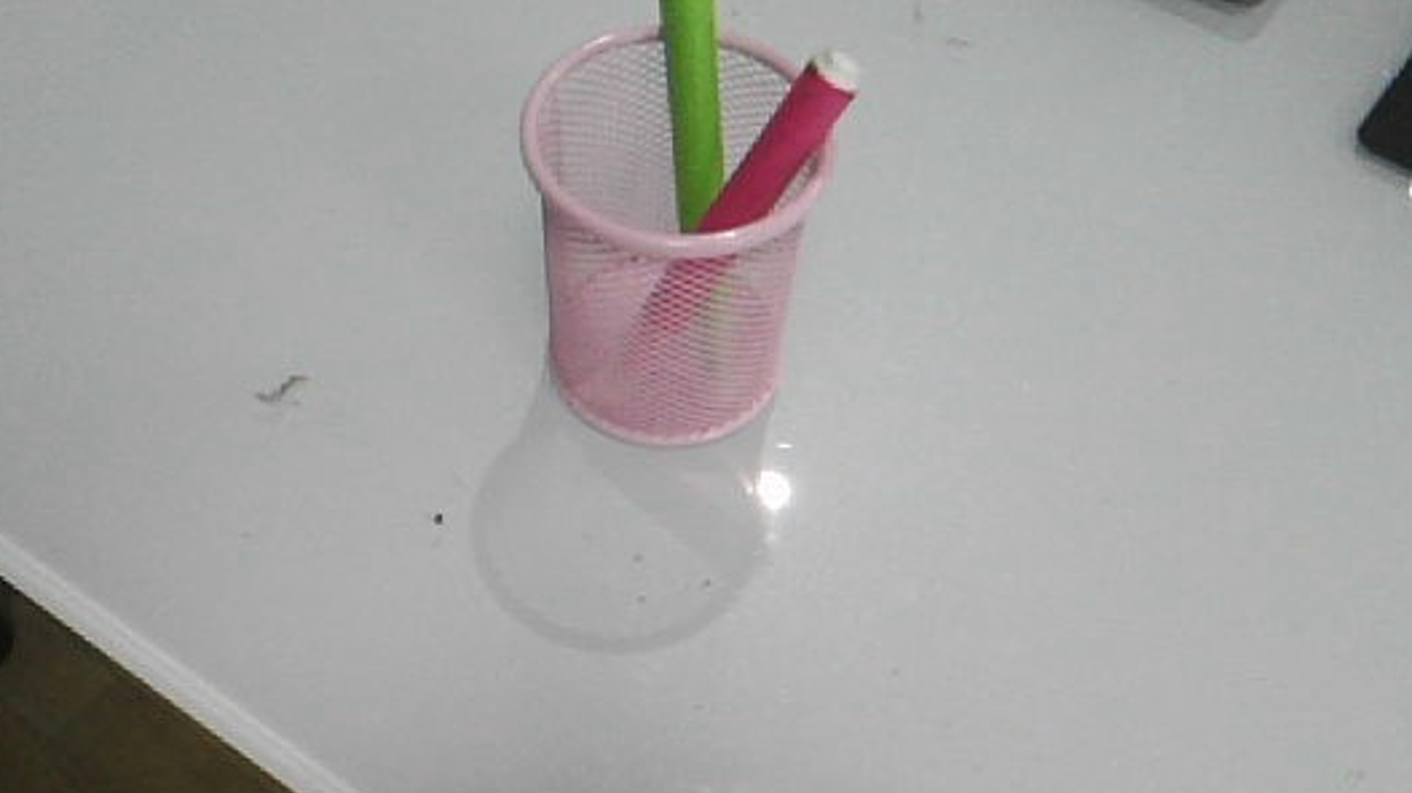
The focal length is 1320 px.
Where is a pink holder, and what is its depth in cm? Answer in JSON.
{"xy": [663, 314], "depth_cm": 38.3}
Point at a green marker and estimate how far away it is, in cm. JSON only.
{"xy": [700, 87], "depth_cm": 38.7}
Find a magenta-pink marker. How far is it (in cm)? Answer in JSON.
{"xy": [823, 87], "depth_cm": 35.7}
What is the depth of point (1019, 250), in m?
0.490
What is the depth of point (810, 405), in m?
0.452
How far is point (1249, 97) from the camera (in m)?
0.534
